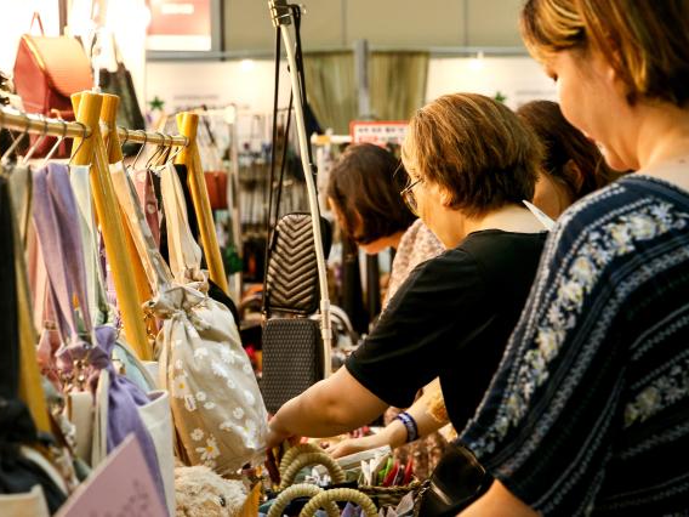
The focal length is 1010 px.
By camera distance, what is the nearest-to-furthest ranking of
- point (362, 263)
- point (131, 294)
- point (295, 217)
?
point (131, 294)
point (295, 217)
point (362, 263)

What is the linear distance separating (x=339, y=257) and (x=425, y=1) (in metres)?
4.37

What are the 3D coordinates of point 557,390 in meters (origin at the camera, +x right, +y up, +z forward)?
(0.22, -0.13, 1.03)

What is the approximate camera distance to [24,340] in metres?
1.04

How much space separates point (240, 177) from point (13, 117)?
21.3ft

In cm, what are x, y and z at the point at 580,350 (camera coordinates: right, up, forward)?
(24, -9, 102)

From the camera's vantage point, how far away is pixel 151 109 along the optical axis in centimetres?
885

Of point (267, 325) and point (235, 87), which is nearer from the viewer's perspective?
point (267, 325)

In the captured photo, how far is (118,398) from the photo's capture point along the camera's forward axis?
3.96 feet

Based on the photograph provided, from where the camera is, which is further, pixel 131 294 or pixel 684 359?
pixel 131 294

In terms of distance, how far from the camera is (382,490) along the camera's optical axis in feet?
6.76

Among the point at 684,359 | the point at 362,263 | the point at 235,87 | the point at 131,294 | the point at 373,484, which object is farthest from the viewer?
the point at 235,87

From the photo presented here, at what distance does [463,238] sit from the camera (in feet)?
6.66

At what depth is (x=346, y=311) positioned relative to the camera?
5809mm

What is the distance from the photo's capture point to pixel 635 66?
42.4 inches

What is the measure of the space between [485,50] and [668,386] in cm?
931

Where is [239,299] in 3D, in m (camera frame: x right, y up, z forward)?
(-0.76, -0.30, 7.33)

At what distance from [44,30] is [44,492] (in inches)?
97.2

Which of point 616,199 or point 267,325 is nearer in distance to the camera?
point 616,199

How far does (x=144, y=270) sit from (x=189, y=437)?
0.30 meters

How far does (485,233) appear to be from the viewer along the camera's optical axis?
6.25ft

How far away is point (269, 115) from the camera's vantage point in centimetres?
789

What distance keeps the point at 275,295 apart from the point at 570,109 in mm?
1675
